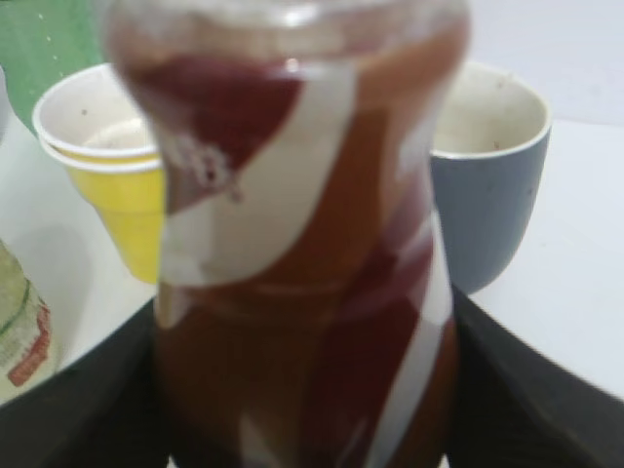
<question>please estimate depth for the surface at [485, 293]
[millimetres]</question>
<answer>218</answer>
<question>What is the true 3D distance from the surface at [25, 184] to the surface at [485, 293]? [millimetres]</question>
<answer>254</answer>
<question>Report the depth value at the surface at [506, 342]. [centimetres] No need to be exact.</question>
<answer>9</answer>
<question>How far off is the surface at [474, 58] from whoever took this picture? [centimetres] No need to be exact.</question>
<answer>31</answer>
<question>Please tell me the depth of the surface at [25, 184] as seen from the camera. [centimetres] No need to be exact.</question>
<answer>27</answer>
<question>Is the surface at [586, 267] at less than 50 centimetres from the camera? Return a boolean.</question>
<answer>True</answer>
